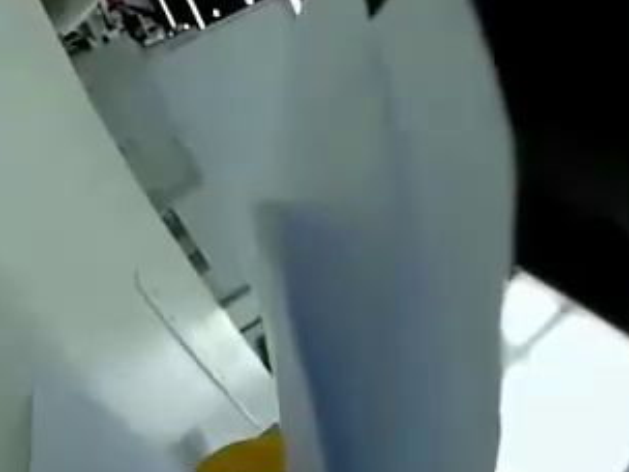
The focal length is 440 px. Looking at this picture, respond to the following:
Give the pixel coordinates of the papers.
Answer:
(400, 355)

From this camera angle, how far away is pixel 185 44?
1086 mm

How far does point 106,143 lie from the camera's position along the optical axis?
73.1cm

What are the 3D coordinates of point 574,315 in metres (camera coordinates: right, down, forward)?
(1.955, 0.600, 2.829)

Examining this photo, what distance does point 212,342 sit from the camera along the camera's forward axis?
0.650 metres

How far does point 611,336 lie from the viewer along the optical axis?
100.16 inches

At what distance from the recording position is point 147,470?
191mm

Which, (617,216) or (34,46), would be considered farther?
(617,216)

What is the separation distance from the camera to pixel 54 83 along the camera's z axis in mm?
496

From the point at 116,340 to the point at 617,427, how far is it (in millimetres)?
2867

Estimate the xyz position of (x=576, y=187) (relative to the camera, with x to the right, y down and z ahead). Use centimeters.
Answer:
(177.4, -32.3, 256.3)

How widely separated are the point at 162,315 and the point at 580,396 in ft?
9.278

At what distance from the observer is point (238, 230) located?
147.6 cm

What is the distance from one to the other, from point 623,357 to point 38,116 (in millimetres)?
3272

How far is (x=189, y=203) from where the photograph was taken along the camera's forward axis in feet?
4.384

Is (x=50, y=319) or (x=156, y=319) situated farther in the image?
(x=156, y=319)

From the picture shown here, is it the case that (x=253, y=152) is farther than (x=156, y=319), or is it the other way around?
(x=253, y=152)

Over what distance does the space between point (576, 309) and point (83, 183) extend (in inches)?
133.10
